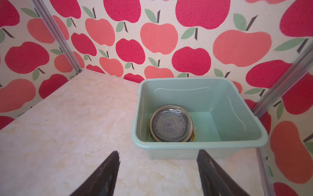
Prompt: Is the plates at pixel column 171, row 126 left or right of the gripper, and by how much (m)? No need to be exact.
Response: Approximately 0.06 m to the right.

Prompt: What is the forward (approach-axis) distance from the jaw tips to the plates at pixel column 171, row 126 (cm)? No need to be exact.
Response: 29 cm along the approach axis.

